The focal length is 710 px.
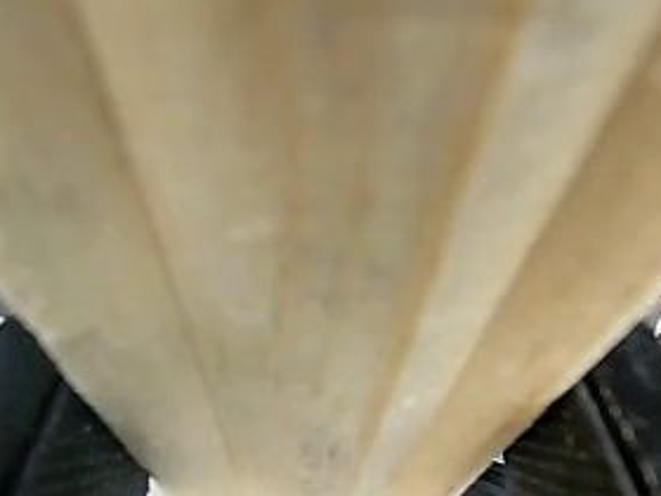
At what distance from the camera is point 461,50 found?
46 mm

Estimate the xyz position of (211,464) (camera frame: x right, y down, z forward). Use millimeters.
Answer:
(-13, 23, 75)

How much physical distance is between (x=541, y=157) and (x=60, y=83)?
0.109ft

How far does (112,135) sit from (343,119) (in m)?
0.016

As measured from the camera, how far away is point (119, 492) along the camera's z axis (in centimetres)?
7.2

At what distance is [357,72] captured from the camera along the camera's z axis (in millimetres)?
47

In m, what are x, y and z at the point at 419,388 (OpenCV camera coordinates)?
(0.008, 0.012, 0.064)

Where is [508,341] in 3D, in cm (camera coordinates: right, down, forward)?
(1.5, 0.8, 6.1)

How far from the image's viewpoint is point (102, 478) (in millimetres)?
68

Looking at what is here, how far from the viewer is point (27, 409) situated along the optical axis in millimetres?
61

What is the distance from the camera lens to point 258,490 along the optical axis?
7.9 centimetres

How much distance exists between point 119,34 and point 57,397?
0.109 feet

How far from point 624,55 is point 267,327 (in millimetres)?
33

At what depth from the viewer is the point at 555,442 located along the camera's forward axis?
0.231 feet

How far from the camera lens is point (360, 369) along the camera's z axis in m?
0.062

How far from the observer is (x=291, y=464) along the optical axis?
73mm

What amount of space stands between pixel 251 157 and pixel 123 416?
1.30 inches

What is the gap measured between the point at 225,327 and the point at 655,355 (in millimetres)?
41
